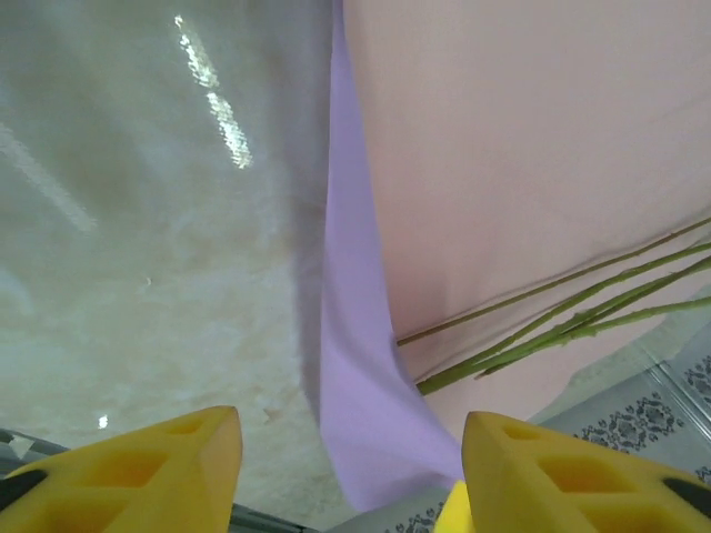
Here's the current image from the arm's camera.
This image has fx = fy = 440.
Which is farther out, the point at (689,280) or the point at (459,275)?
point at (689,280)

Which is farther out, the point at (446,240) or the point at (456,323)?
point at (456,323)

Which is farther out, the point at (487,29) or the point at (156,47)?
point at (487,29)

